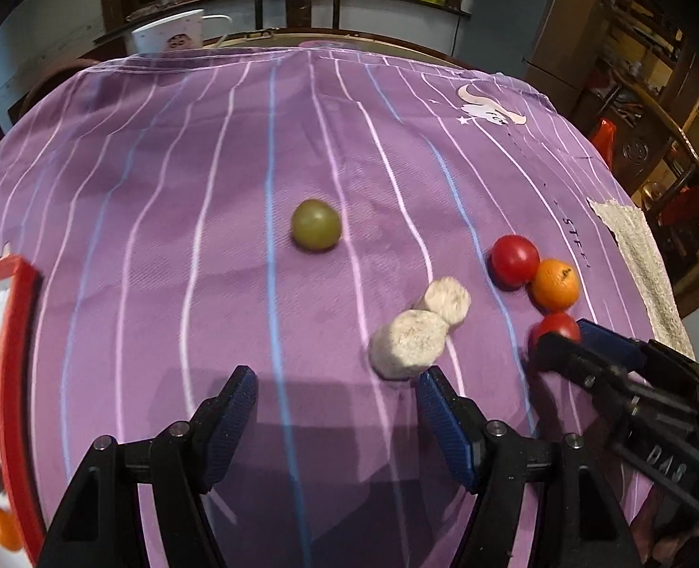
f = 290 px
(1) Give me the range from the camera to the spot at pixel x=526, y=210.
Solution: About 19.5 centimeters from the camera.
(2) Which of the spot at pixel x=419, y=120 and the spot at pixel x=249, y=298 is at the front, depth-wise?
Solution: The spot at pixel x=249, y=298, it seems.
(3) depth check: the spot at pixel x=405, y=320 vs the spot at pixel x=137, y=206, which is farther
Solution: I think the spot at pixel x=137, y=206.
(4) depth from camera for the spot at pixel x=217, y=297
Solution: Maybe 13.4 centimeters.
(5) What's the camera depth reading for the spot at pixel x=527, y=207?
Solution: Estimated at 19.6 centimeters.
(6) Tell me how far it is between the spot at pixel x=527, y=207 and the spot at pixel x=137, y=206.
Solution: Around 29.3 centimeters, point to point.
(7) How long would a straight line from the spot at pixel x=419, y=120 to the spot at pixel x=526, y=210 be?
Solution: Close to 13.4 centimeters.
